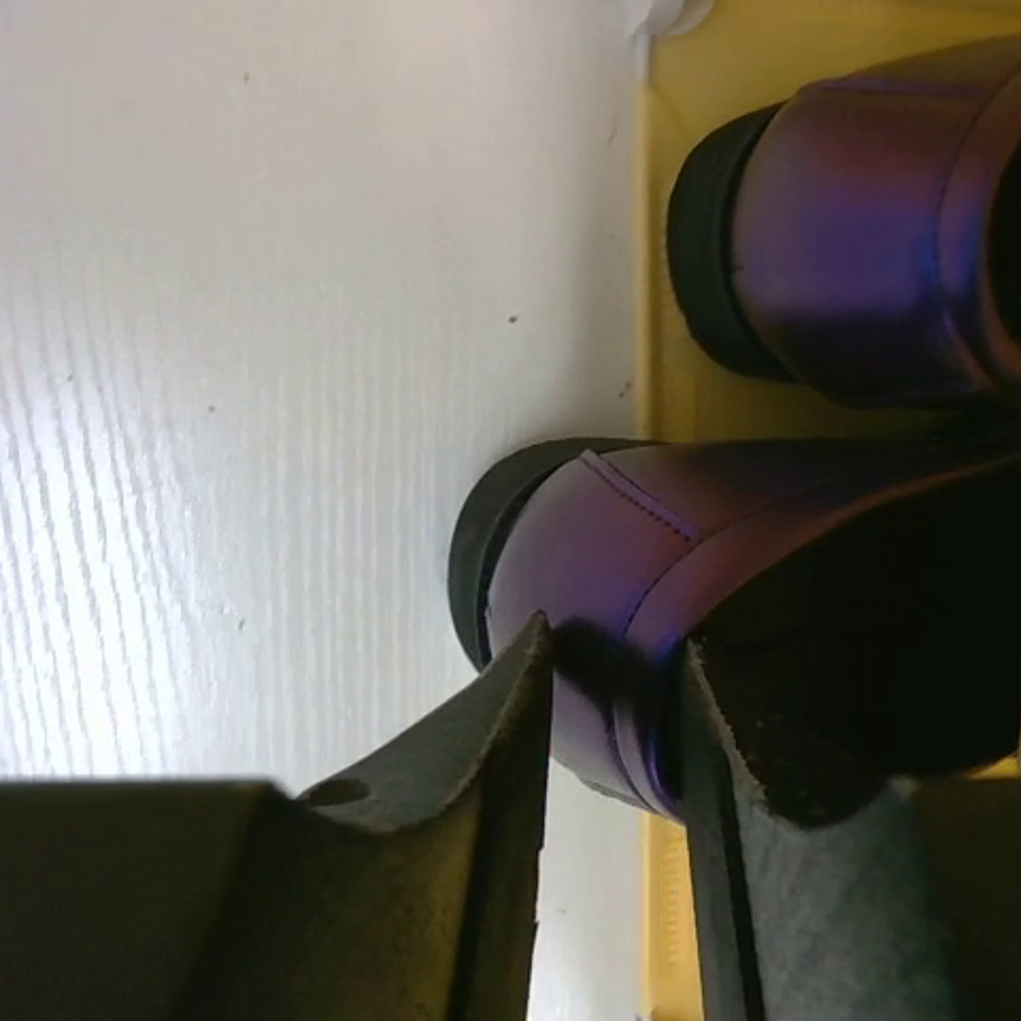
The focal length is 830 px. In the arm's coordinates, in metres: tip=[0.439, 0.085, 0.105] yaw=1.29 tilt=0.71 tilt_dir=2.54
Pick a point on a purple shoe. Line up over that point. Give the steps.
Purple shoe: pixel (873, 232)
Where the gripper would land: (610, 628)
Offset right in the picture ≈ 0.054 m
Offset up in the picture ≈ 0.071 m
Picture right, in the arm's axes = (cos(yaw), sin(yaw)) = (cos(1.29), sin(1.29)) = (0.277, 0.961)
Picture up, in the arm's axes = (-sin(yaw), cos(yaw)) = (-0.961, 0.277)
Move = offset right * picture right + offset up * picture up = 0.054 * (0.277, 0.961) + 0.071 * (-0.961, 0.277) = (-0.053, 0.072) m
New position = tip + move = (0.439, 0.085) + (-0.053, 0.072) = (0.386, 0.157) m
Length of the move = sqrt((-0.053)^2 + 0.072^2) = 0.089 m
Lined up already (within 0.02 m)? 0.089 >= 0.02, so no
